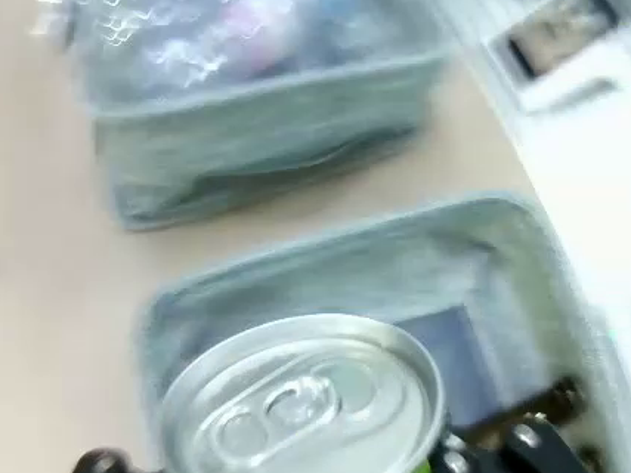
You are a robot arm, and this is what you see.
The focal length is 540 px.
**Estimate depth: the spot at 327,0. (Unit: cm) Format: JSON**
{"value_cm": 37.8}

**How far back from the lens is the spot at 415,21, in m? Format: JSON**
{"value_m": 0.333}

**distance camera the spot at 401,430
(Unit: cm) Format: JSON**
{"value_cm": 9.9}

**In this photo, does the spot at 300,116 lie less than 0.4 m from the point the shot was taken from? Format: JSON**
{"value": true}

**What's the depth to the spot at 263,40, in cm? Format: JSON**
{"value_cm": 34.8}

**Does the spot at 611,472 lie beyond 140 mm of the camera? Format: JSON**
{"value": true}

